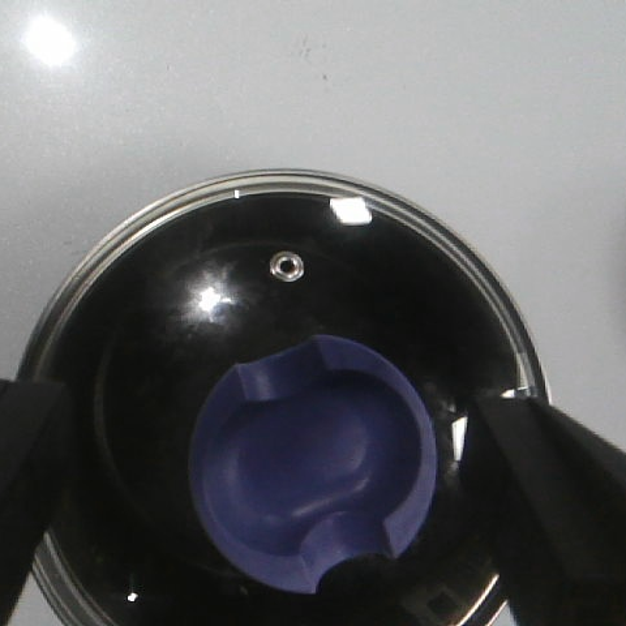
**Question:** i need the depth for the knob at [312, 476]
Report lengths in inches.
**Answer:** 6.2 in

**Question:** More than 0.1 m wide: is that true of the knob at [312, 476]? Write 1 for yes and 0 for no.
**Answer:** 0

